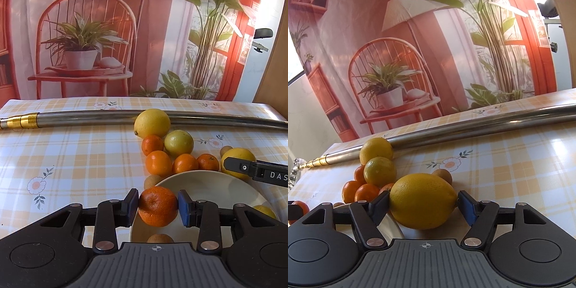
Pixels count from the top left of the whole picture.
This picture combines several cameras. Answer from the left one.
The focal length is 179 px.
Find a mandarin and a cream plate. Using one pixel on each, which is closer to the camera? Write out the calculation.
Mandarin: at (158, 206), depth ~ 13.3 cm
Cream plate: at (208, 187), depth ~ 23.7 cm
Comparison: 13.3 < 23.7
Closer to the camera: mandarin
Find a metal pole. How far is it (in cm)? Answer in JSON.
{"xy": [93, 119], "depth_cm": 31.5}
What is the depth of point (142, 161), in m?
0.27
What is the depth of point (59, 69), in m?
0.60
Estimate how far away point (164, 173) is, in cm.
23.7
